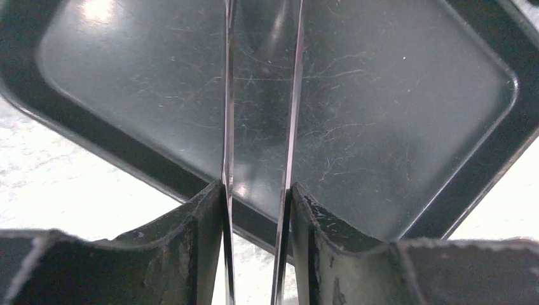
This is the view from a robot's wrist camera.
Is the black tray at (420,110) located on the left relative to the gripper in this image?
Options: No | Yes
No
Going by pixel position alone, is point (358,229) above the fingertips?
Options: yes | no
no
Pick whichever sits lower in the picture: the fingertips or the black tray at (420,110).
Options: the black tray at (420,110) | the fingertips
the fingertips
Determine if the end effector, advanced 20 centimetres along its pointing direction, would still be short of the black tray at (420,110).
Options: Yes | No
No
